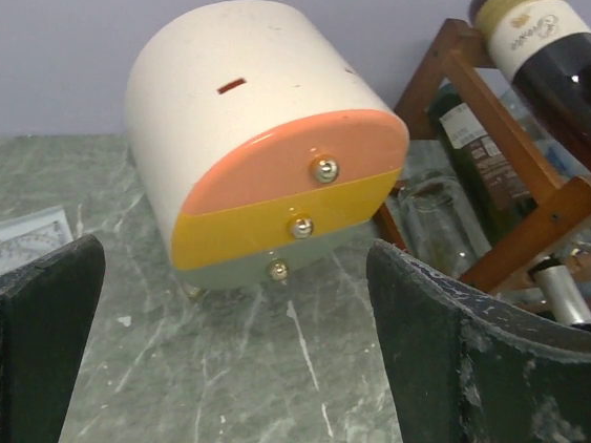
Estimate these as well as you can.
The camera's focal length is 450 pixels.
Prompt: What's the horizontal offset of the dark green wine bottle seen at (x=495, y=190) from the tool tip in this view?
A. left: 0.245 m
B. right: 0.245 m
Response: B

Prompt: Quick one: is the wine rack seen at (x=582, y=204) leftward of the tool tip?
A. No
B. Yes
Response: A

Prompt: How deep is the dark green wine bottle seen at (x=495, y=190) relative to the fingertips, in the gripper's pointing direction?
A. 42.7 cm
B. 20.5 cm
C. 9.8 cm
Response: B

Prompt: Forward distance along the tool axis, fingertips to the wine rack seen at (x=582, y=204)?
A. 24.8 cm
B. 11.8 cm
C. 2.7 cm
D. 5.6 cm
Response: B

